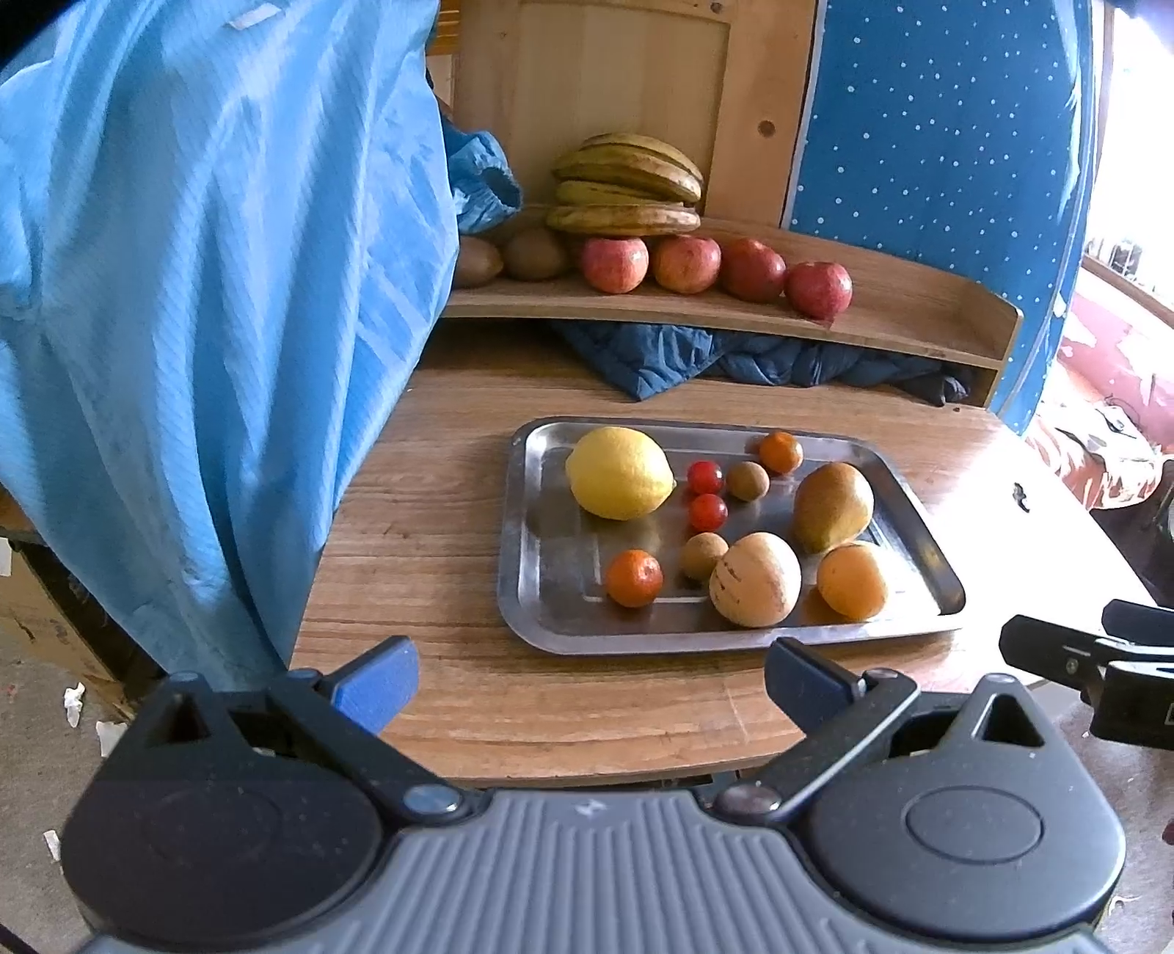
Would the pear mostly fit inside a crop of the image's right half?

yes

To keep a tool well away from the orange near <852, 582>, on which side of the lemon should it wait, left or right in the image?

left

